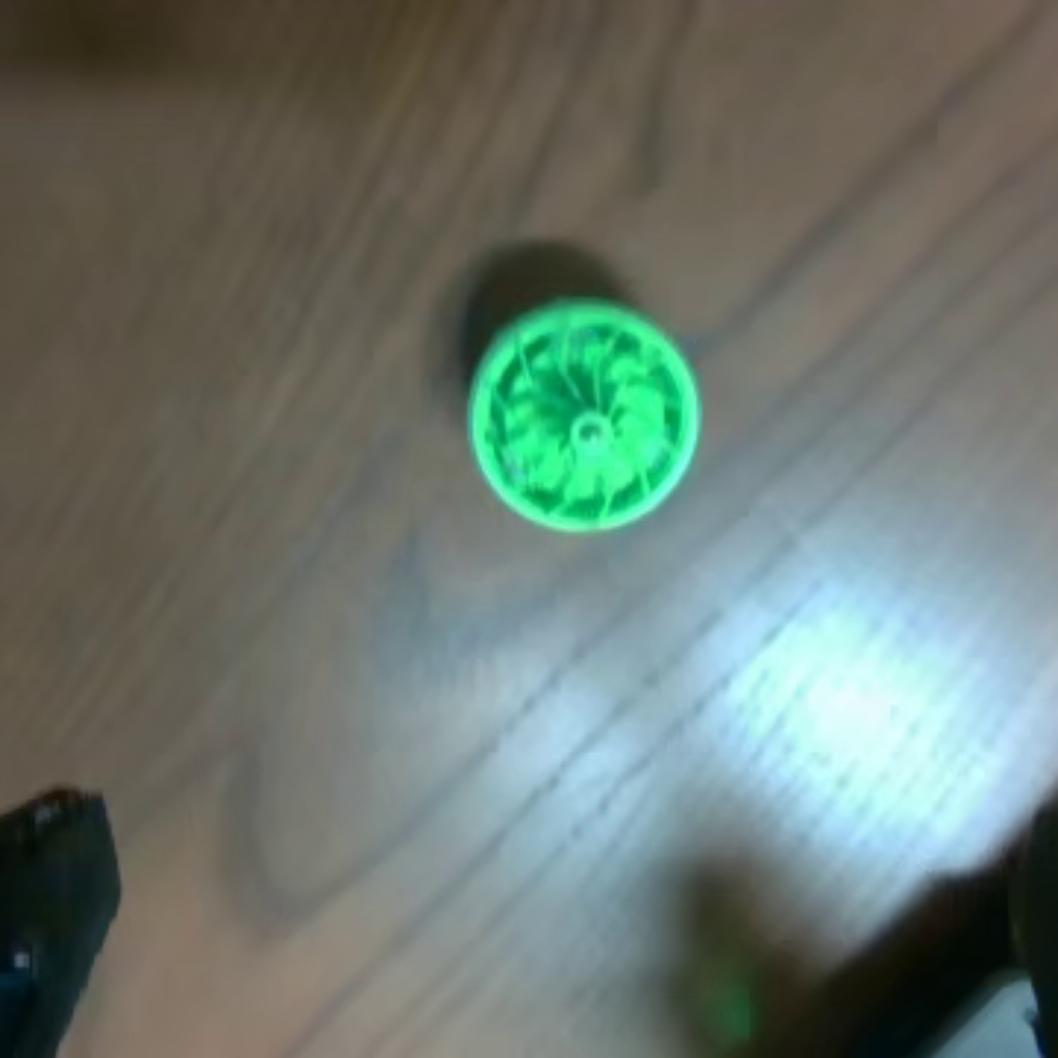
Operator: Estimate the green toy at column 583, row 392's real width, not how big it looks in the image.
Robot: ~5.1 centimetres
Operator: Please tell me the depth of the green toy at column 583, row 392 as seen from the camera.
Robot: ~21.2 centimetres
